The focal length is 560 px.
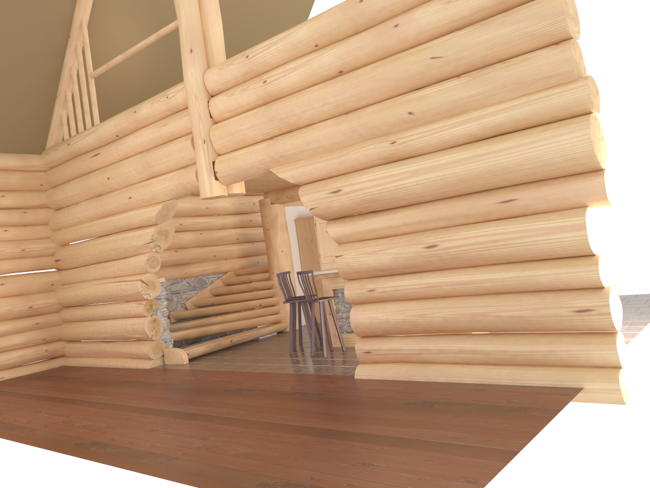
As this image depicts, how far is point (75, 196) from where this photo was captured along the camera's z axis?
10.9 m

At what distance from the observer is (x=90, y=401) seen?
761 cm

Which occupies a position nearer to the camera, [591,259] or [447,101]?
[591,259]

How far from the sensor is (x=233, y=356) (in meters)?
9.74

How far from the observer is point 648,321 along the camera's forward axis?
771 centimetres

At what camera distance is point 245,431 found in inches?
207

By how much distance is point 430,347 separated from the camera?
20.3 feet

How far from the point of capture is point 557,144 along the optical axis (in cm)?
515

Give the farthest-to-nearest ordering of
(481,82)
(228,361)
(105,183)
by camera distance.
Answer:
(105,183) > (228,361) > (481,82)

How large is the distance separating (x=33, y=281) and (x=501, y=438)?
10.2 m

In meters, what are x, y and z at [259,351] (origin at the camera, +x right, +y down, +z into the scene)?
(-1.15, 1.88, 9.84)

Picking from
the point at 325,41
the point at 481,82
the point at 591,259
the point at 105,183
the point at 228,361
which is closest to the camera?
the point at 591,259

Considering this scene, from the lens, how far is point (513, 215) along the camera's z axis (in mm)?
5658

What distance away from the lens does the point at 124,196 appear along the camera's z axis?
9788 mm

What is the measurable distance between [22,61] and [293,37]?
624 cm

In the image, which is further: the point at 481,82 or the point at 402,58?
the point at 402,58

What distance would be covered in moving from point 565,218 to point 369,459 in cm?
286

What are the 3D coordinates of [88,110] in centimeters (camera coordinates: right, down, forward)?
(-454, -257, 1081)

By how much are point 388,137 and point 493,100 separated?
1.26 metres

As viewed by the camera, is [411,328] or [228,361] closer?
[411,328]

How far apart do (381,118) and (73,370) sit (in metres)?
7.89

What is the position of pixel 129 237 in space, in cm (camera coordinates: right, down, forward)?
(-345, -11, 996)

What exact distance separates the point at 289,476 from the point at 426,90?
13.5ft
